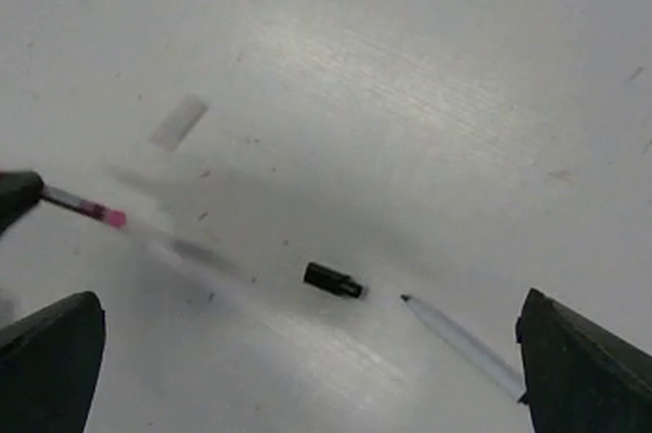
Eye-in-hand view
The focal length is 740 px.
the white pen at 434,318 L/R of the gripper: Right.
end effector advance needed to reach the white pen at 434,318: 136 millimeters.
